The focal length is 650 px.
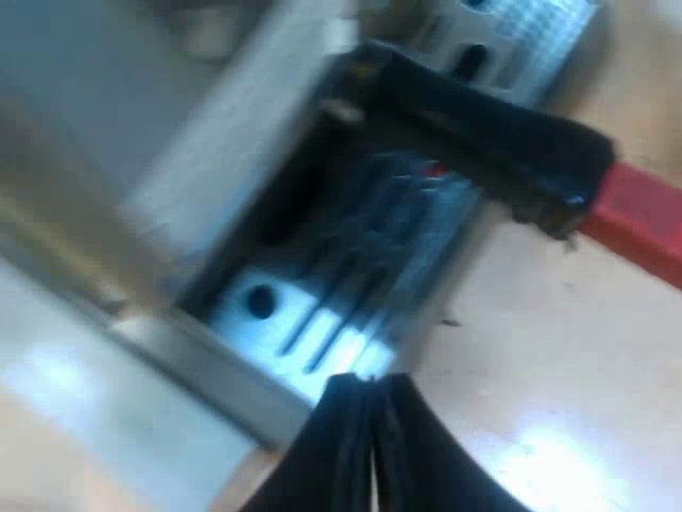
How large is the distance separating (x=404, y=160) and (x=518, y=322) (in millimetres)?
112

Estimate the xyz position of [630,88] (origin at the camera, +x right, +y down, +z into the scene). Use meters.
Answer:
(0.184, -0.107, 0.416)

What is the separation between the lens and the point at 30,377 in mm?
324

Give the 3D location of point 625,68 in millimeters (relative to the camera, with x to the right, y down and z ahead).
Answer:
(183, -120, 422)

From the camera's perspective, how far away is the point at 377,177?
1.126ft

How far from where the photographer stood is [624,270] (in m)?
0.37

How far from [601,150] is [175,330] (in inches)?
8.76

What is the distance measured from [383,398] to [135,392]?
0.797ft

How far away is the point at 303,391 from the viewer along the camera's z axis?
30.5 centimetres

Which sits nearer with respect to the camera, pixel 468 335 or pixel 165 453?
pixel 165 453

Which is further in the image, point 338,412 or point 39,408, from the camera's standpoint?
point 39,408

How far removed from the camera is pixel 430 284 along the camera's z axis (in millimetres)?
322

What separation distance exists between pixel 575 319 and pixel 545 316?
16 millimetres

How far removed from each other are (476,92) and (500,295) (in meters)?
0.20

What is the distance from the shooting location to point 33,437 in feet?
1.21

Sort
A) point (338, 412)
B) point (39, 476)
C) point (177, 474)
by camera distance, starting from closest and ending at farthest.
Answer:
point (338, 412)
point (177, 474)
point (39, 476)

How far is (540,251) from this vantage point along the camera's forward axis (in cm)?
38.0

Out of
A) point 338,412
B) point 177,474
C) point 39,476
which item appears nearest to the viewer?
point 338,412

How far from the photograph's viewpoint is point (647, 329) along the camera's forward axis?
35.7cm

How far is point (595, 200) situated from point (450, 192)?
0.16 m

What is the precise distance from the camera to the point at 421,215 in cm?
33.3

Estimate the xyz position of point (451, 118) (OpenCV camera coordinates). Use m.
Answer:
(0.032, -0.039, 0.186)
